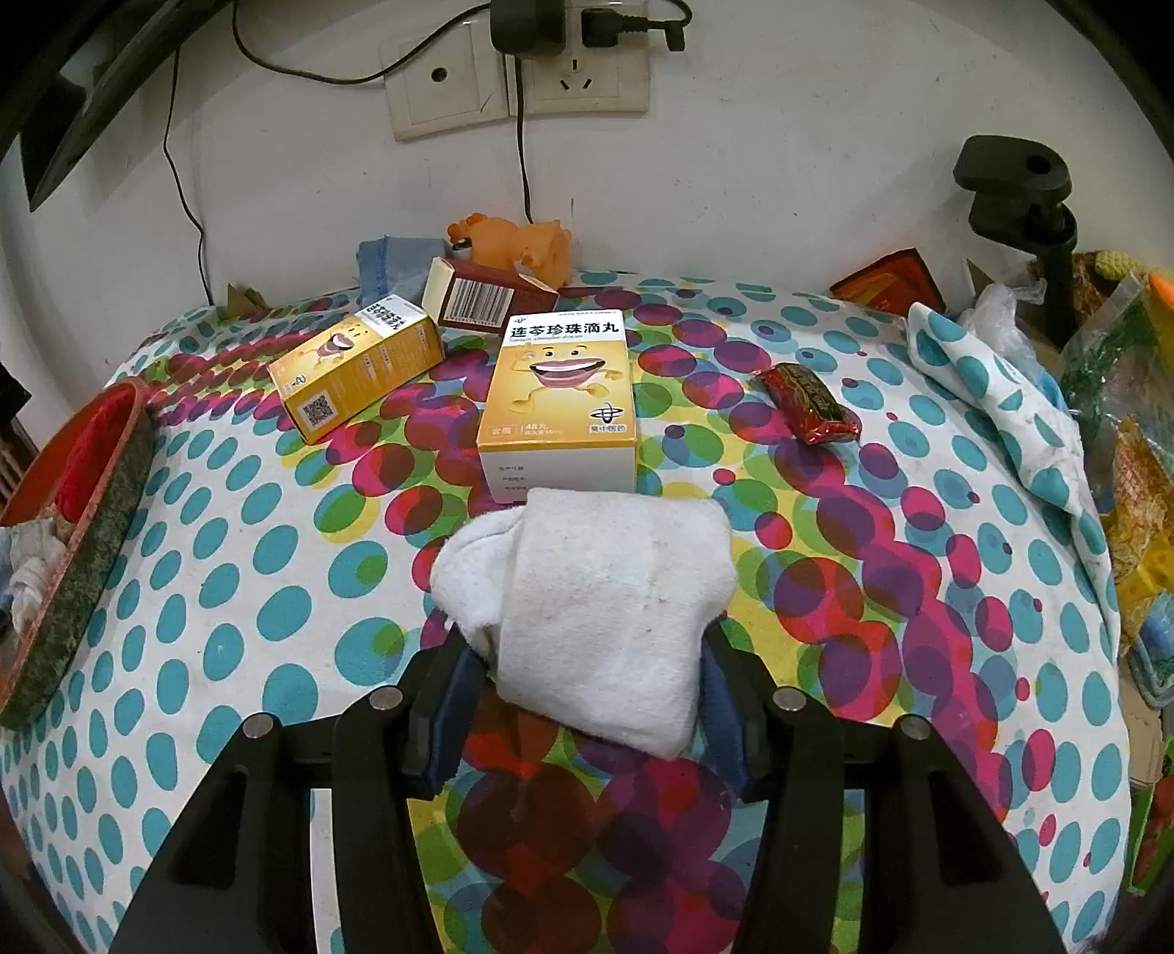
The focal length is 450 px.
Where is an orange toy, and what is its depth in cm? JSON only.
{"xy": [525, 246], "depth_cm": 23.2}
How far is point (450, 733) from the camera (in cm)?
7.6
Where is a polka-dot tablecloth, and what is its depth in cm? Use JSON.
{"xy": [220, 588], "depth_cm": 14.2}
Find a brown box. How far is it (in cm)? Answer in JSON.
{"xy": [488, 301], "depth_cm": 19.8}
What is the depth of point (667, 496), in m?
0.160
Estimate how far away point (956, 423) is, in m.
0.179
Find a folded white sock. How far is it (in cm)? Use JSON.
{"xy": [609, 602], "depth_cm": 9.3}
